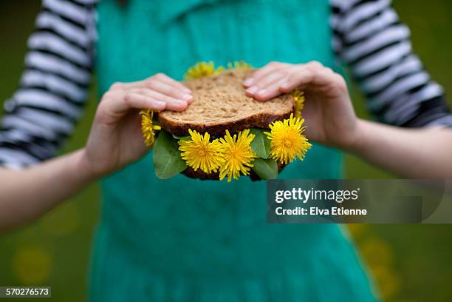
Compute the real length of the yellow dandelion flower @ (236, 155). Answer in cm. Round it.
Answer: Probably 4 cm.
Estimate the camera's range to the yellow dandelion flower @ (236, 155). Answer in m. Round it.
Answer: Somewhere near 0.54 m.
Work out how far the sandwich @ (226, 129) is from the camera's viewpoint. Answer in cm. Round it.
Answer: I'd estimate 55 cm.
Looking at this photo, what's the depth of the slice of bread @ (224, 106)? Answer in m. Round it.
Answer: Roughly 0.58 m.
